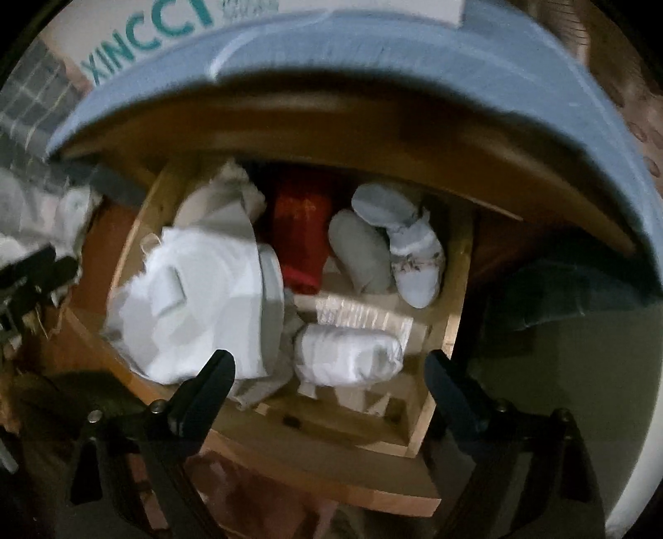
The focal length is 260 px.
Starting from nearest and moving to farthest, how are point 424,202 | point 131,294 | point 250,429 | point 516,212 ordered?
1. point 516,212
2. point 250,429
3. point 131,294
4. point 424,202

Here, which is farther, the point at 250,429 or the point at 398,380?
the point at 398,380

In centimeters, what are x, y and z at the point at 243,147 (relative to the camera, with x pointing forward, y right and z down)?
(14.5, -5.6, -8.7)

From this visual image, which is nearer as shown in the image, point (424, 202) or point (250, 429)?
point (250, 429)

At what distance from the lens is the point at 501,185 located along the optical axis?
9.8 cm

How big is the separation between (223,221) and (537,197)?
214mm

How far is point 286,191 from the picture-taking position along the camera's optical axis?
24.7 cm

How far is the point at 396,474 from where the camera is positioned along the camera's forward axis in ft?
0.432

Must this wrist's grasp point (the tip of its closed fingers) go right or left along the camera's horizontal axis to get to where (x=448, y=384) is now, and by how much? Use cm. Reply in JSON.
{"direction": "right", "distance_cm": 4.2}

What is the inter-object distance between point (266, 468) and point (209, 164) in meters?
0.384

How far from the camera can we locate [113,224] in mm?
673

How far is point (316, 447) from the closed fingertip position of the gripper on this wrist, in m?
0.083

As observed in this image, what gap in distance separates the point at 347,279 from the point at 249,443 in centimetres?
18.4

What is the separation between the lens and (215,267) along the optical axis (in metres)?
0.183

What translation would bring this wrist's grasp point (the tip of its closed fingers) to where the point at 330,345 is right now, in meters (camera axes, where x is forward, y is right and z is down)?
(0.082, 0.000, 0.017)

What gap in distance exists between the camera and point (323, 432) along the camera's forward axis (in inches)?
6.82

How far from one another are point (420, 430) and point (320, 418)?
0.083 meters

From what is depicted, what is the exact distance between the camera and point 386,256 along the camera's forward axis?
214 mm

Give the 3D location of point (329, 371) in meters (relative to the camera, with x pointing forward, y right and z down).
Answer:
(0.208, 0.001, 0.076)

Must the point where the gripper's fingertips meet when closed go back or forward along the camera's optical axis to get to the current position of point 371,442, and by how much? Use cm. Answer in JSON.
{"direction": "forward", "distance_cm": 3.8}

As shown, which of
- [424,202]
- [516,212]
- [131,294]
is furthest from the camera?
[424,202]

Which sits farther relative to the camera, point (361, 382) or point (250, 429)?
point (361, 382)

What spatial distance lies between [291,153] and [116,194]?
31.3cm

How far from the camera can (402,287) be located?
21.7 cm

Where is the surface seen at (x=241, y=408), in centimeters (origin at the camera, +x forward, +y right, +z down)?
(17.6, -6.9, 10.0)

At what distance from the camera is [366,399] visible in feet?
0.772
